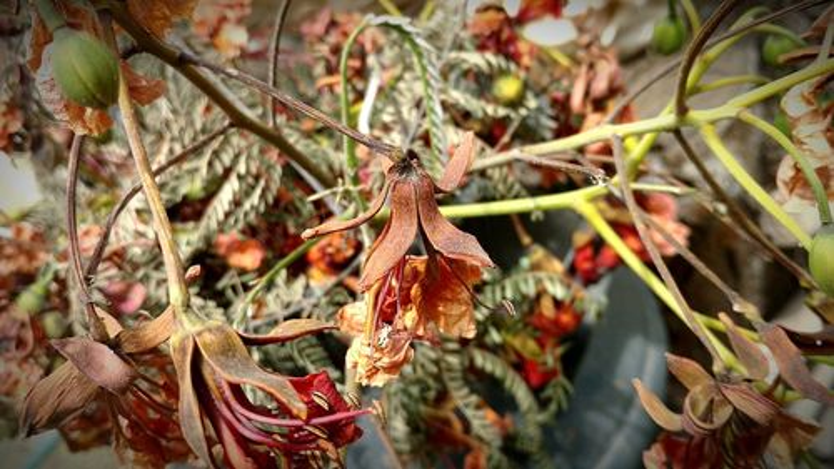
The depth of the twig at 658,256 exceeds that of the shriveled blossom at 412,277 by 3.9 centimetres.
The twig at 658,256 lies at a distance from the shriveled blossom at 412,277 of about 7.2 centimetres.
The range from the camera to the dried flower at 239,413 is 21.0 centimetres.
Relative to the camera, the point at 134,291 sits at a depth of 34.9 centimetres.
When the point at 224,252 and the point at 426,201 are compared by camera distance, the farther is the point at 224,252.
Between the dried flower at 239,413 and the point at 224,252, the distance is 15.3 centimetres.
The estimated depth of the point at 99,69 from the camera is 21.5 centimetres.
